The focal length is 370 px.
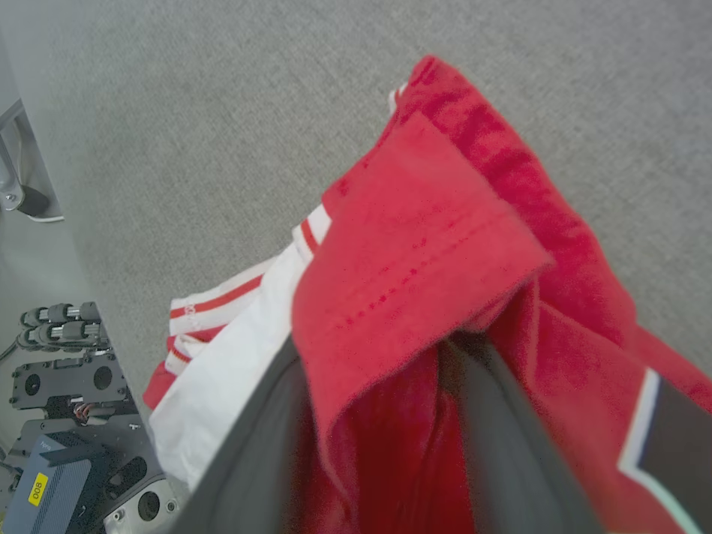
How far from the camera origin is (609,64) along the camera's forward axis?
12.9cm

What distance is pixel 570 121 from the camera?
12.7 centimetres

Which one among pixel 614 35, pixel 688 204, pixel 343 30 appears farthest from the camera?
pixel 343 30

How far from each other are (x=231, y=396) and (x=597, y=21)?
20.0 cm

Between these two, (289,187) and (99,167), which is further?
(99,167)

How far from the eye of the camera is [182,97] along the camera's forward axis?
0.196m

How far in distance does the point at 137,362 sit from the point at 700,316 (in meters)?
0.228

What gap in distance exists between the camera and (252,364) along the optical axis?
130mm

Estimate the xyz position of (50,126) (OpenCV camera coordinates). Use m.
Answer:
(-0.202, -0.093, 0.247)

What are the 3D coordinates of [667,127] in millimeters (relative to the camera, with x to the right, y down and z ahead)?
(108, -49, 117)

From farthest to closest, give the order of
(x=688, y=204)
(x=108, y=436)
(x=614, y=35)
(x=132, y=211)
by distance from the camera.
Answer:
(x=108, y=436) → (x=132, y=211) → (x=614, y=35) → (x=688, y=204)

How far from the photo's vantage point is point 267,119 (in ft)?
0.565

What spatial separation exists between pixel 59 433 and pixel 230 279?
450 millimetres

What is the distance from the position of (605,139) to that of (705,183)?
0.034 meters

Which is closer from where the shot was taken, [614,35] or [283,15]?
[614,35]

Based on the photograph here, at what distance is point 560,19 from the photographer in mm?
139

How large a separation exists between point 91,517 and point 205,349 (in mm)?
424

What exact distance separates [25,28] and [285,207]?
303 mm

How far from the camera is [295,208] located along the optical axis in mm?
158

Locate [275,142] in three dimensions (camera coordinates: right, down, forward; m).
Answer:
(-0.036, -0.057, 0.168)

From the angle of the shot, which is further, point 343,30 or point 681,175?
point 343,30

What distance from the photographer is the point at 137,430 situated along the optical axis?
16.65 inches

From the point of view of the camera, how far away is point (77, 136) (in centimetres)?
23.0
